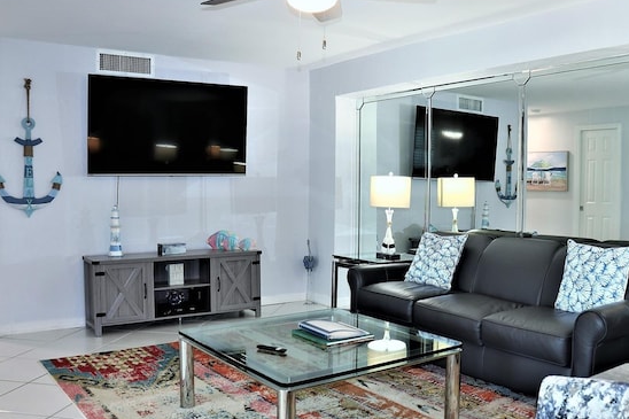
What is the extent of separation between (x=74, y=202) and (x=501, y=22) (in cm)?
378

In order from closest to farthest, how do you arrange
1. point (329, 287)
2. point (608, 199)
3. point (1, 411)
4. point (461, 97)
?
point (1, 411)
point (608, 199)
point (461, 97)
point (329, 287)

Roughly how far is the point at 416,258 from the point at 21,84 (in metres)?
3.52

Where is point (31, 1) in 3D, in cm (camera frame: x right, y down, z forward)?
(-183, -134, 407)

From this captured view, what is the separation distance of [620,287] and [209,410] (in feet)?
7.94

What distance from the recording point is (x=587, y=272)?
12.1 ft

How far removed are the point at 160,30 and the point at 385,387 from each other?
10.2 ft

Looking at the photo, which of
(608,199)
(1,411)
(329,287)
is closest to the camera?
(1,411)

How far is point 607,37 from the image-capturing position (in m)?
3.83

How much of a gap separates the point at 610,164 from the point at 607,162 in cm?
2

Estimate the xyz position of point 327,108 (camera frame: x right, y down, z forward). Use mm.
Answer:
(134, -1019, 6275)

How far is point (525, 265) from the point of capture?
4.23 m

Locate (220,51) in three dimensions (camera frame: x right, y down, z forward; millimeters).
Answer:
(-828, -1404, 5546)

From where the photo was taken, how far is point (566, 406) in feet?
6.17

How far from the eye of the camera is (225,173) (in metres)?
6.06

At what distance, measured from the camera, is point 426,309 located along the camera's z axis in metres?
4.07

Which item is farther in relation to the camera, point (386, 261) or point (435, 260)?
point (386, 261)

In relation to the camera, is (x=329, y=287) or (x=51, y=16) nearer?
(x=51, y=16)

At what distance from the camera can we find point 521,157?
4711 millimetres

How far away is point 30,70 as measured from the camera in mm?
5204

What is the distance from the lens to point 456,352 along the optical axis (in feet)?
10.3

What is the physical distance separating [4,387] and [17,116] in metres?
2.37

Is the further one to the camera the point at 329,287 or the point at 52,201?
the point at 329,287
